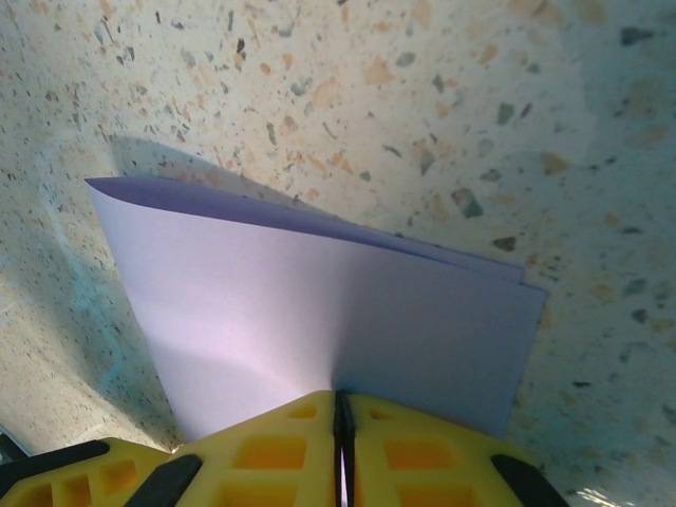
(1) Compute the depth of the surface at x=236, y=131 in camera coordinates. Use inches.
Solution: roughly 3.0 in
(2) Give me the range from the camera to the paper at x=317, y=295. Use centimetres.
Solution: roughly 7.8 cm
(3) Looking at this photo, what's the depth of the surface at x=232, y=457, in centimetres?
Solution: roughly 6.3 cm
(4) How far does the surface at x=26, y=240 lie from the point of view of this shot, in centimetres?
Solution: roughly 16.1 cm
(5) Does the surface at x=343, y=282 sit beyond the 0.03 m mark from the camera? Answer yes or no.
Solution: yes
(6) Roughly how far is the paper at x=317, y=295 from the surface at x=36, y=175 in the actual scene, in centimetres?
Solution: roughly 11.3 cm
